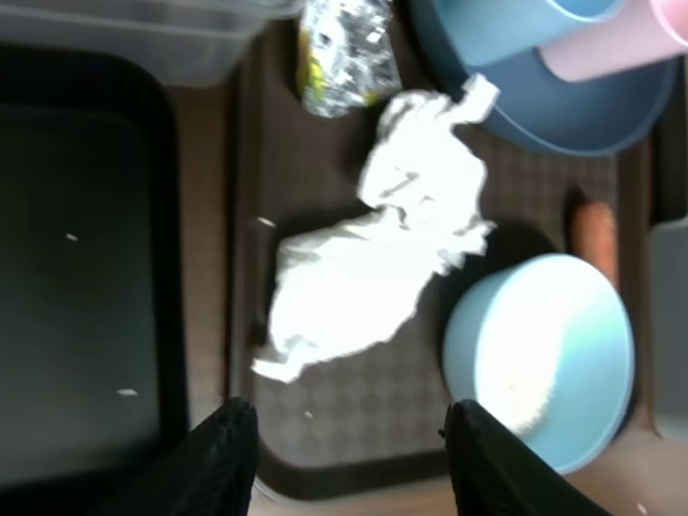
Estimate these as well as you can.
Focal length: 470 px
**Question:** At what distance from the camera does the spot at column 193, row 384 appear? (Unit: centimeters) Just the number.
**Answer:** 21.9

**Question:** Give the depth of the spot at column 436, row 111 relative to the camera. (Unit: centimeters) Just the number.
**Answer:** 22.2

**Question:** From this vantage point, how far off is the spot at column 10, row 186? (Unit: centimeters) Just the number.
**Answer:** 19.3

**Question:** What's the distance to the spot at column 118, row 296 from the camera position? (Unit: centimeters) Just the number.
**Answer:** 20.7

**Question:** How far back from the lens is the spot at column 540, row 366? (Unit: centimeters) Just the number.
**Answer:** 29.7

